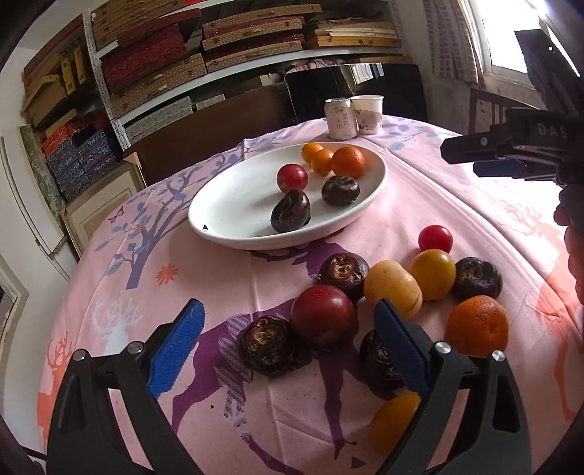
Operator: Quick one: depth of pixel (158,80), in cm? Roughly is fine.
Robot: 76
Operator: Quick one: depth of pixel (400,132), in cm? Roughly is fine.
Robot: 40
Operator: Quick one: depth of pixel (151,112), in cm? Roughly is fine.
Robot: 89
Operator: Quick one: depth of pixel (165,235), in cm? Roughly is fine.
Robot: 31
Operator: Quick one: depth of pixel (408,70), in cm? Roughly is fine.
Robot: 97
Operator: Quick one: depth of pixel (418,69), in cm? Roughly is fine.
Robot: 97
